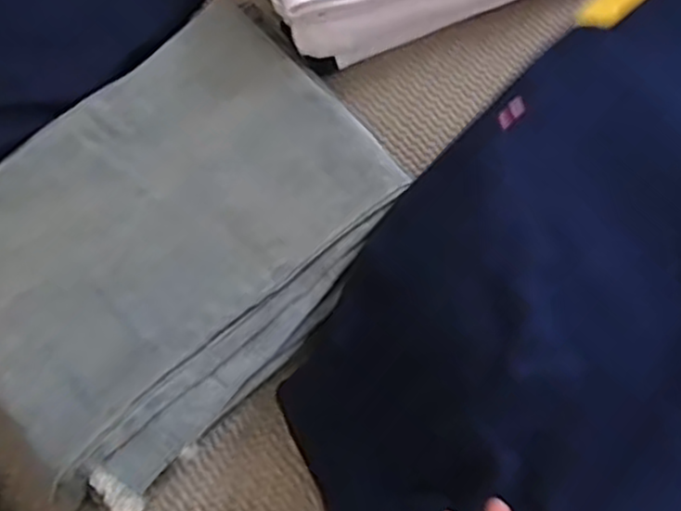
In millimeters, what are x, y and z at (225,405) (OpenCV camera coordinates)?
(-60, 81, 451)

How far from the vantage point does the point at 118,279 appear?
470 mm

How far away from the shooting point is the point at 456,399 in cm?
37.3

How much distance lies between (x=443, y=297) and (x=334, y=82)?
0.210 metres

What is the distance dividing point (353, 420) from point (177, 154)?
20.5cm

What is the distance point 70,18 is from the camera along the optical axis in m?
0.511

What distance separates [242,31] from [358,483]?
301 mm

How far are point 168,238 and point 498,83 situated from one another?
24.5 cm

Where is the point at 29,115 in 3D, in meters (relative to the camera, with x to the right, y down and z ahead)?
(-0.195, -0.096, 0.506)

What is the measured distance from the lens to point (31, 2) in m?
0.507

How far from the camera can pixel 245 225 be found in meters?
0.472

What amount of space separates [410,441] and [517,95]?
200mm

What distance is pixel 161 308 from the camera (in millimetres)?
462

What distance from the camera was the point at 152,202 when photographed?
1.578 feet

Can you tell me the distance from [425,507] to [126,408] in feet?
0.570

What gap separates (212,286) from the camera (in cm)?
46.1

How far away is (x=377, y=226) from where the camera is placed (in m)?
0.451

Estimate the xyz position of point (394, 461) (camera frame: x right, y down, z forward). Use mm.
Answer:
(32, 102, 389)
